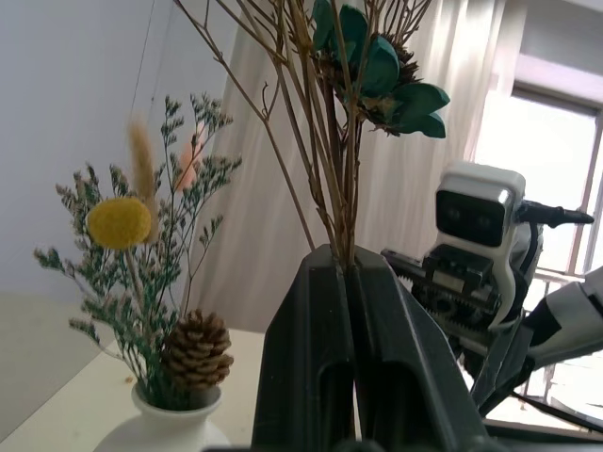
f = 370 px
Range to the surface at (x=553, y=315)?
260 mm
Give me the range from the camera to the surface at (x=495, y=248).
209 mm
How far apart, point to point, are the surface at (x=508, y=185) and the surface at (x=495, y=248)?
37 mm
Tell me how far into the scene the surface at (x=424, y=124) sits, measured from the camera.
105 mm
Give the depth of the surface at (x=340, y=237) relative to the camera.
85 mm
please estimate depth for the surface at (x=472, y=233)
212 mm
Let me know the depth of the surface at (x=481, y=292).
215 mm
